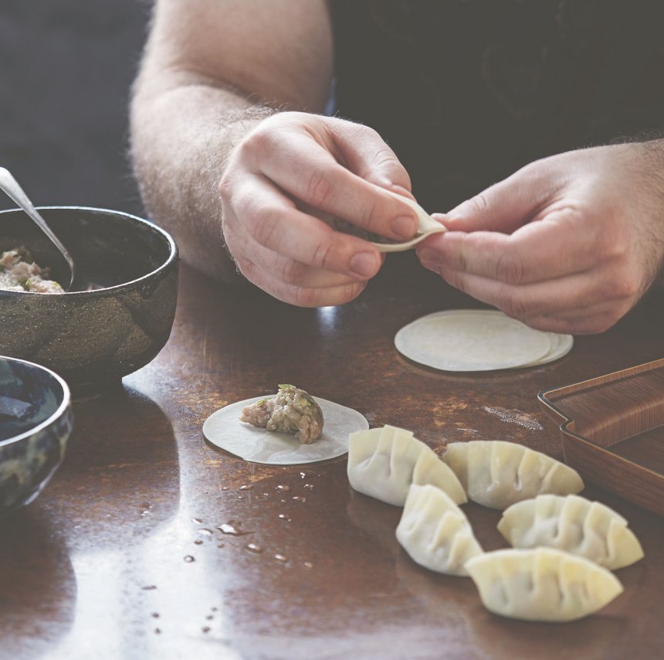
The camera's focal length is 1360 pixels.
Input: Looking at this photo, what's the depth of the uncooked dumpling at column 541, row 583? Report lengths in millimetres. Format: JSON
Output: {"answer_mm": 631}
Input: I need the actual distance from the round dumpling wrapper at column 282, row 442 to the uncooked dumpling at column 541, row 583, not the on-screen one. Report lengths in millimetres. Format: JSON
Output: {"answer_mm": 201}
Input: What's the z-distance of the round dumpling wrapper at column 282, row 442 from the camera? Report lengths in millimetres. Format: JSON
Output: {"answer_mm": 779}
Input: Depth estimate for point column 92, row 491, please. Report lengths in millimetres. Format: JSON
Output: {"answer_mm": 729}
Input: Distance of point column 93, row 311 from camera < 1400 mm? Format: JSON
Output: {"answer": true}
